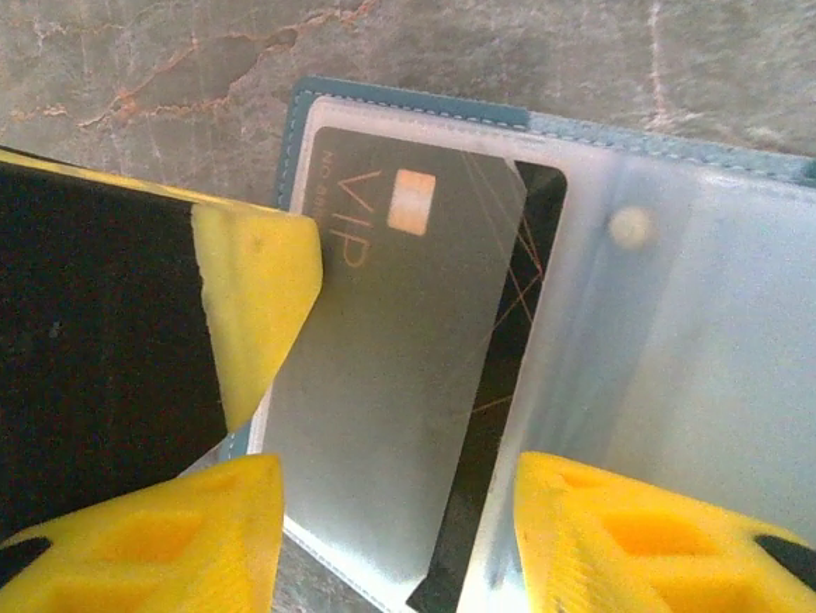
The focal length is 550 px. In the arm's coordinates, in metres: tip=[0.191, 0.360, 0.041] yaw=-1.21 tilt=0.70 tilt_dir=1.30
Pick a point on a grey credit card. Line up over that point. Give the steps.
Grey credit card: at (391, 332)
Going straight down, the gripper lands at: (432, 455)
Offset right in the image ≈ -0.010 m
Offset up in the image ≈ 0.022 m
Image right, in the arm's axes = (cos(yaw), sin(yaw)) = (cos(-1.21), sin(-1.21)) = (0.353, -0.936)
Image up, in the arm's axes = (-sin(yaw), cos(yaw)) = (0.936, 0.353)
Move = offset right × image right + offset up × image up = -0.010 × (0.353, -0.936) + 0.022 × (0.936, 0.353) = (0.017, 0.017) m
Goal = tip + move = (0.191, 0.360) + (0.017, 0.017) = (0.208, 0.377) m
Distance to move = √(0.017² + 0.017²) = 0.024 m
Lined up before the move (within 0.02 m)? 0.024 ≥ 0.02, so no
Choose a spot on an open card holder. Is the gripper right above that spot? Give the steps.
Open card holder: at (405, 104)
Going straight down, the gripper lands at: (432, 455)
Offset right in the image ≈ -0.013 m
Offset up in the image ≈ 0.068 m
Image right, in the arm's axes = (cos(yaw), sin(yaw)) = (cos(-1.21), sin(-1.21)) = (0.353, -0.936)
Image up, in the arm's axes = (-sin(yaw), cos(yaw)) = (0.936, 0.353)
Move = offset right × image right + offset up × image up = -0.013 × (0.353, -0.936) + 0.068 × (0.936, 0.353) = (0.059, 0.036) m
Goal = tip + move = (0.191, 0.360) + (0.059, 0.036) = (0.250, 0.396) m
Distance to move = √(0.059² + 0.036²) = 0.069 m
Lined up (within 0.02 m)? 0.069 ≥ 0.02, so no
